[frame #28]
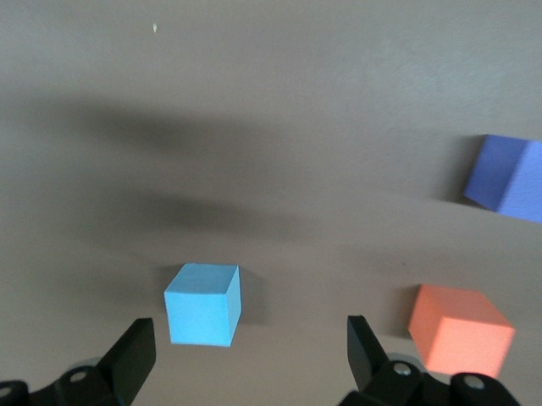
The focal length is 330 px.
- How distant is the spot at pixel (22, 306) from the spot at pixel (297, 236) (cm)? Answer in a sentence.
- The real-world distance between the spot at pixel (297, 236) and the spot at pixel (22, 306) is approximately 34.7 cm.
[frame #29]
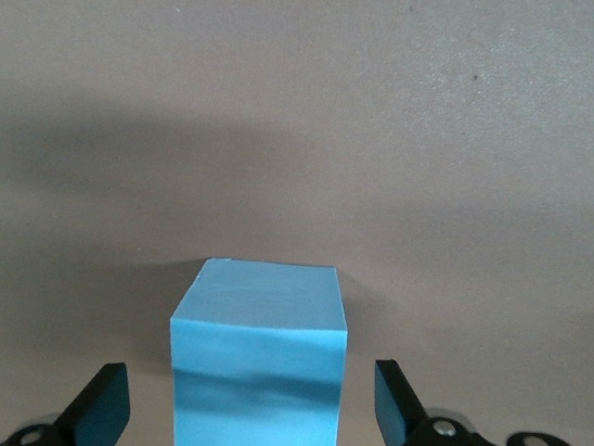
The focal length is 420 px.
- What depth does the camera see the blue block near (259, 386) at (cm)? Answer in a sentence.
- From the viewpoint of this photo, the blue block near (259, 386) is 13.7 cm away.
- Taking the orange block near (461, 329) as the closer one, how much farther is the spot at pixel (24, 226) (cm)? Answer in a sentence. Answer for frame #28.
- Along the optical axis, the spot at pixel (24, 226) lies beyond the orange block near (461, 329) by 7.3 cm.
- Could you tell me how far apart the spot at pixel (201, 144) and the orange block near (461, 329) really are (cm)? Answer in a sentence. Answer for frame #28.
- Taking depth into account, the spot at pixel (201, 144) and the orange block near (461, 329) are 29.2 cm apart.
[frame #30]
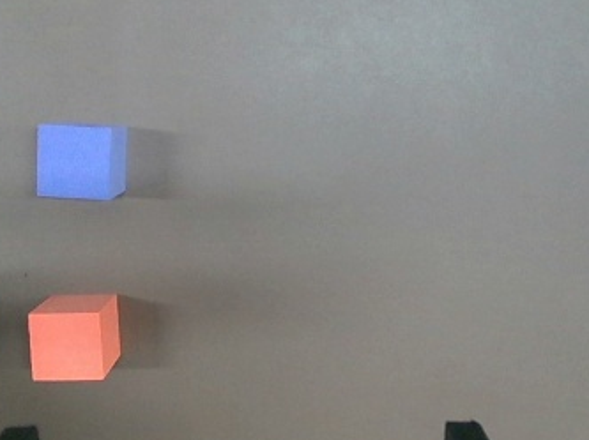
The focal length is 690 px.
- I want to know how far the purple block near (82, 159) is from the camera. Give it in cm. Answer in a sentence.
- The purple block near (82, 159) appears at a camera distance of 55.0 cm.
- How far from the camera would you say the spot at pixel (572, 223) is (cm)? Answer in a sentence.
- Relative to the camera, the spot at pixel (572, 223) sits at a depth of 62.5 cm.
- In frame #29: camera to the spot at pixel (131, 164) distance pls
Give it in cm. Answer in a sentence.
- The range from the camera to the spot at pixel (131, 164) is 18.3 cm.
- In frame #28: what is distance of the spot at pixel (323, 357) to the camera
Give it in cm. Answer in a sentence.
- The spot at pixel (323, 357) sits 38.0 cm from the camera.
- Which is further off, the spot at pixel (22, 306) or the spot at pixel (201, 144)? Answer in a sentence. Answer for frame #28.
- Between the spot at pixel (22, 306) and the spot at pixel (201, 144), the one lying at greater depth is the spot at pixel (22, 306).
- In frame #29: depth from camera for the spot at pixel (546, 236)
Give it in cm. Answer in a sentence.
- The spot at pixel (546, 236) lies at roughly 18.9 cm from the camera.
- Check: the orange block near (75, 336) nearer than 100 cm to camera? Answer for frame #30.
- Yes.
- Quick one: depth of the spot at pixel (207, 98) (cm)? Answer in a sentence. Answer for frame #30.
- Judging by eye, the spot at pixel (207, 98) is 60.5 cm from the camera.
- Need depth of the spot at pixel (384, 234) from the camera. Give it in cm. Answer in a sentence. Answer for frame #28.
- The camera is separated from the spot at pixel (384, 234) by 32.8 cm.
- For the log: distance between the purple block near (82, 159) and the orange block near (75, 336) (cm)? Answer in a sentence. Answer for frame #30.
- The orange block near (75, 336) lies at a distance from the purple block near (82, 159) of about 15.3 cm.
